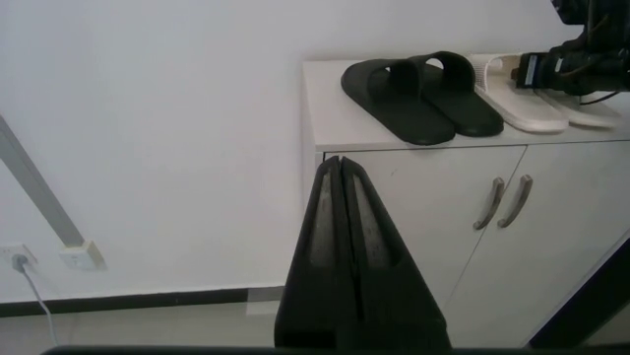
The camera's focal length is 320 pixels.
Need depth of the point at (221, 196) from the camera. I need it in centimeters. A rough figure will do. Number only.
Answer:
62
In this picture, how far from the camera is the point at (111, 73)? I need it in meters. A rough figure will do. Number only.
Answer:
0.46
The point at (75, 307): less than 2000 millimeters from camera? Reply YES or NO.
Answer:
YES
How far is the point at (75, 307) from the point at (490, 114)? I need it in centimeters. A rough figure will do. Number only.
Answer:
98
